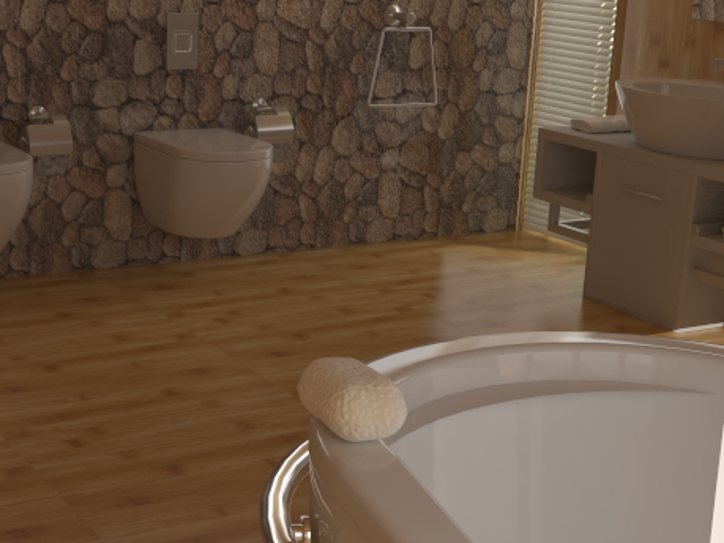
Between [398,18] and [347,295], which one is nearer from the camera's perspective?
[347,295]

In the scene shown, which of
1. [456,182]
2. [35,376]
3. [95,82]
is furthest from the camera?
[456,182]

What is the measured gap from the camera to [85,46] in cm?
489

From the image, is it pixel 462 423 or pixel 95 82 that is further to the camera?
pixel 95 82

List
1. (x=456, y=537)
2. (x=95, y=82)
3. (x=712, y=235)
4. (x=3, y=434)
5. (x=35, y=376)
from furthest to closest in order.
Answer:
(x=95, y=82) → (x=712, y=235) → (x=35, y=376) → (x=3, y=434) → (x=456, y=537)

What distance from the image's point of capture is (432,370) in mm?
2004

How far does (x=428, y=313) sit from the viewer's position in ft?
15.8

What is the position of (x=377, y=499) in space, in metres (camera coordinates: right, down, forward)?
(0.02, 0.26, 1.57)

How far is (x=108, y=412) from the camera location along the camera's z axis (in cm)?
369

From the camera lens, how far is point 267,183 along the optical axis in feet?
16.2

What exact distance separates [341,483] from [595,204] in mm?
3546

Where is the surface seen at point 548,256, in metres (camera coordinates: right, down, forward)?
(0.75, -0.06, 5.72)

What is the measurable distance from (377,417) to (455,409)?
340mm

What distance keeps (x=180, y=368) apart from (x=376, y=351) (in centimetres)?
64

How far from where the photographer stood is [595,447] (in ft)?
7.06

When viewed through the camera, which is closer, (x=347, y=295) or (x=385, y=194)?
(x=347, y=295)

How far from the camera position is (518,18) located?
19.3 ft

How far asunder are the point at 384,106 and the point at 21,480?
2.68m

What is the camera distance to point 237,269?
526 centimetres

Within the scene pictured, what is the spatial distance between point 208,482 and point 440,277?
218 cm

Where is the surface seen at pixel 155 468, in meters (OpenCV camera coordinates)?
(-0.50, 0.47, 3.35)

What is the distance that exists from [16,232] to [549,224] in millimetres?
1962

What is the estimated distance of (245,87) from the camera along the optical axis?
17.3ft
